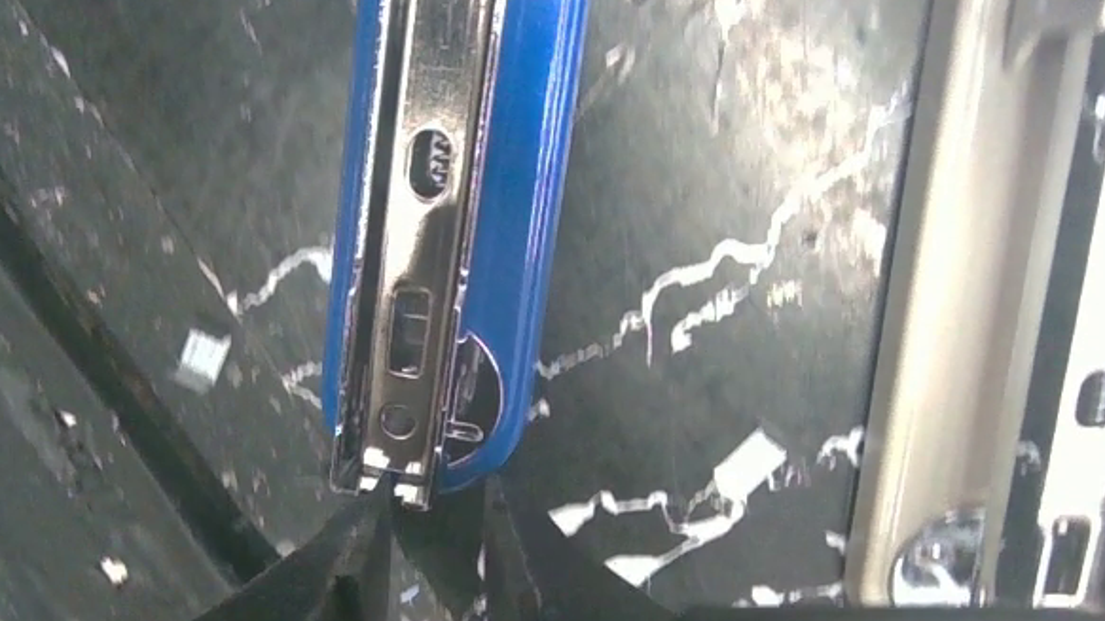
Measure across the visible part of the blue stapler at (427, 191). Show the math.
Real size ≈ 3.2 cm
Endpoints: (343, 181), (557, 207)
Apparent size = √((557 - 343)² + (207 - 181)²) = 216 px
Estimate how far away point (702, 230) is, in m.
0.134
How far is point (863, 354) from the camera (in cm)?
13.6
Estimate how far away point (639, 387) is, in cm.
14.4
